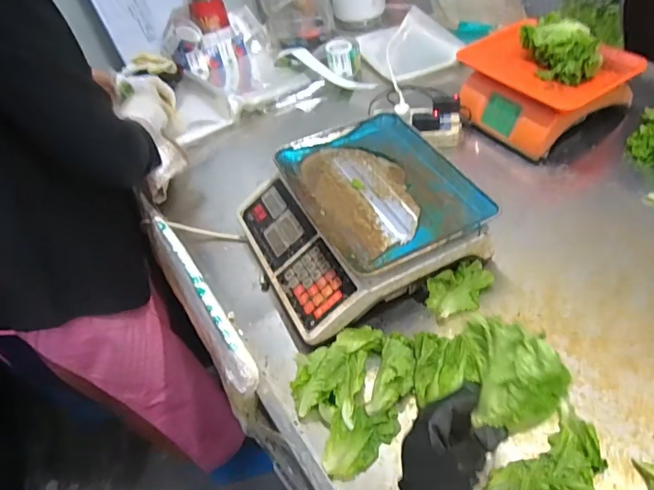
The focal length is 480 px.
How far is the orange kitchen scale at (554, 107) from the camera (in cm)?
95.9
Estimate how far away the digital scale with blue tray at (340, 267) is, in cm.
75.8
